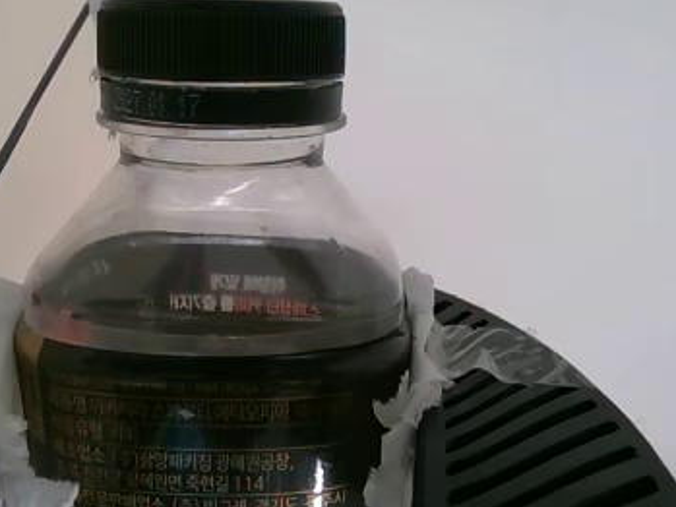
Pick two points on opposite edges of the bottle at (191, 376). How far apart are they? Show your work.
Physical span ≈ 5.0 cm
Endpoints: (20, 376), (399, 376)
Span in pixels = 399 − 20 = 379 px
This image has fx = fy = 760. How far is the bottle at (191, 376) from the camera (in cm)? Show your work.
Depth = focal length × physical span ÷ span in pixels = 760 × 5.0 ÷ 379 = 10.0 cm
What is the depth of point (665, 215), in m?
0.584
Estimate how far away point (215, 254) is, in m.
0.097
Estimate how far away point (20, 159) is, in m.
0.618
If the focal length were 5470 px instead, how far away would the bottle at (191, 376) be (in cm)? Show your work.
Depth = focal length × physical span ÷ span in pixels = 5470 × 5.0 ÷ 379 = 72.2 cm
